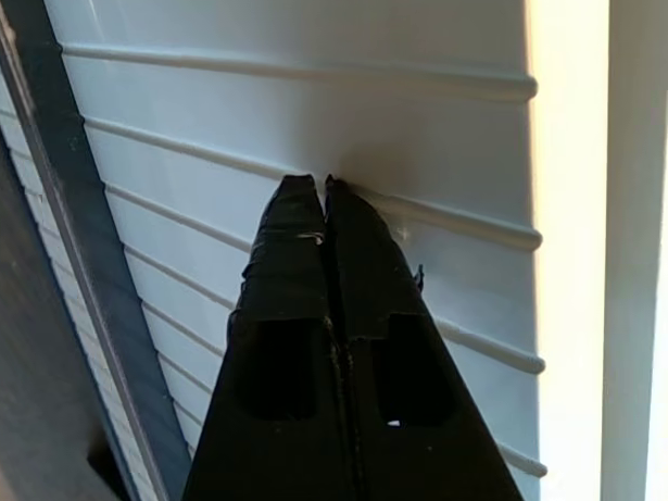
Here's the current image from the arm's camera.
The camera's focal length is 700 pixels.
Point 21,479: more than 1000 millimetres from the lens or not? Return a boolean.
False
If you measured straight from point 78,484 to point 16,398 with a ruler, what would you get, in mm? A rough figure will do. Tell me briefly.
The Euclidean distance from point 78,484 to point 16,398 measures 102 millimetres.
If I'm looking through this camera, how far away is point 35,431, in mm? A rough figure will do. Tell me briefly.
The distance from the camera to point 35,431 is 512 millimetres.
